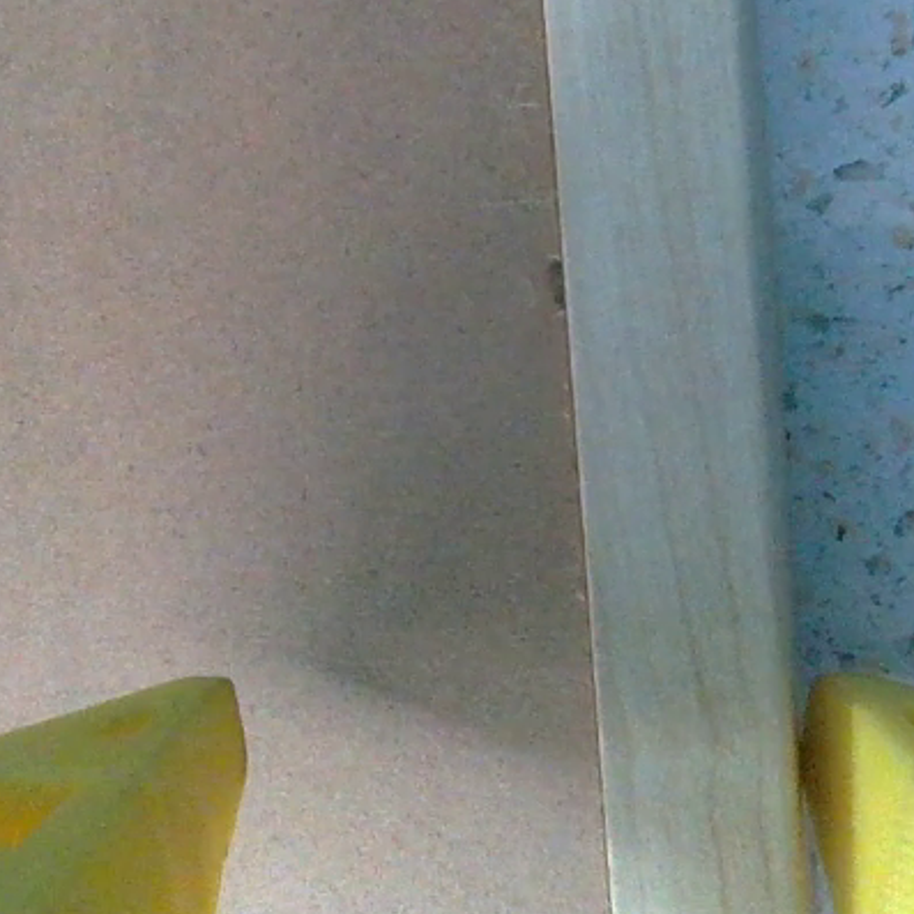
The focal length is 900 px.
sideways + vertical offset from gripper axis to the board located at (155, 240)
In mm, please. 50 millimeters left, 35 millimeters up
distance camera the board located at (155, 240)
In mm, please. roughly 125 millimeters
